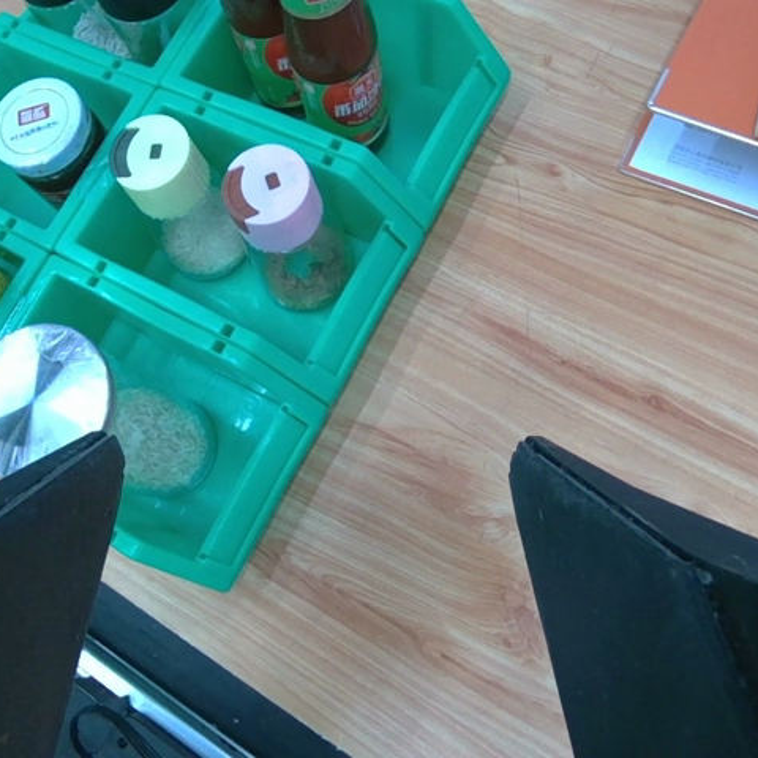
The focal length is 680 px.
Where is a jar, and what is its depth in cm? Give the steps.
Pixel: (48, 133)
Opposite edges: (3, 97), (87, 166)
Size in pixels = √((87 − 3)² + (166 − 97)²) = 109 px
True size ≈ 6.6 cm
Depth = focal length × true size / size in pixels = 680 × 6.6 / 109 = 41.2 cm
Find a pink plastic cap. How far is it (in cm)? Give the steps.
Pixel: (272, 201)
Opposite edges: (249, 151), (297, 247)
Size in pixels = √((297 − 249)² + (247 − 151)²) = 107 px
True size ≈ 5.5 cm
Depth = focal length × true size / size in pixels = 680 × 5.5 / 107 = 35.0 cm
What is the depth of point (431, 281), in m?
0.43
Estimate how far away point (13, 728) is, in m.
0.10
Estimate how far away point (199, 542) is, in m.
0.41
